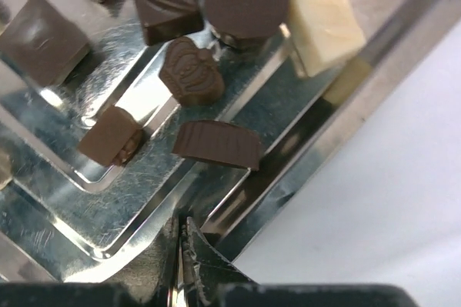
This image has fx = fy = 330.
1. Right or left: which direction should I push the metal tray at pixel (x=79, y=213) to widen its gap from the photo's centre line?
left
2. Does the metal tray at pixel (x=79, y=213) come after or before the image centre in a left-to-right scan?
before
